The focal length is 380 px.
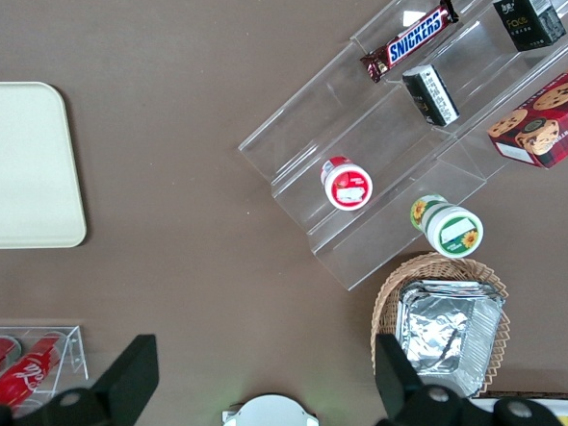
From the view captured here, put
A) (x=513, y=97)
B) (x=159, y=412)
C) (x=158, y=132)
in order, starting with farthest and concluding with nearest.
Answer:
(x=159, y=412), (x=158, y=132), (x=513, y=97)

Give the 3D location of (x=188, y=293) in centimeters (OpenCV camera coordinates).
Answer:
(-16.7, 14.1, 67.5)

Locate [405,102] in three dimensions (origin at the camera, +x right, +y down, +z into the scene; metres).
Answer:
(0.184, -0.168, 0.572)

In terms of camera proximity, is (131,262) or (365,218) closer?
(365,218)

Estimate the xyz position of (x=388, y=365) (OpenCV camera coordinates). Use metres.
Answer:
(0.033, 0.048, 0.121)

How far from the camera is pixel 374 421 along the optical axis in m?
0.77

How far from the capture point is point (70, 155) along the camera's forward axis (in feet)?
1.94

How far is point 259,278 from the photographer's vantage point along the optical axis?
0.67 meters

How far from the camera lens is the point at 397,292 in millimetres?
663

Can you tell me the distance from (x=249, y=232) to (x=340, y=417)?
431 millimetres

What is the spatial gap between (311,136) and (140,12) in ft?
0.96

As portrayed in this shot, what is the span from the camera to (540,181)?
61.5 cm

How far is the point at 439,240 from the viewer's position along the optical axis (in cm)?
37.9

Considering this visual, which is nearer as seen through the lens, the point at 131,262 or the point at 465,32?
the point at 465,32

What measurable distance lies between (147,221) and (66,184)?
5.21 inches

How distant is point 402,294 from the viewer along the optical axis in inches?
24.81

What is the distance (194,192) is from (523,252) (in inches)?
22.32

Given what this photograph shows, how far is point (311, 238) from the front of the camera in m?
0.62

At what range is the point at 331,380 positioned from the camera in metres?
0.73

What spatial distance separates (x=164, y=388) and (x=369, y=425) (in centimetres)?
41.0

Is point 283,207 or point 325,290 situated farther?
point 325,290

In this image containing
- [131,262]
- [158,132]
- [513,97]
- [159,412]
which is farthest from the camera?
[159,412]

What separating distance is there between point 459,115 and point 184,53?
1.327ft
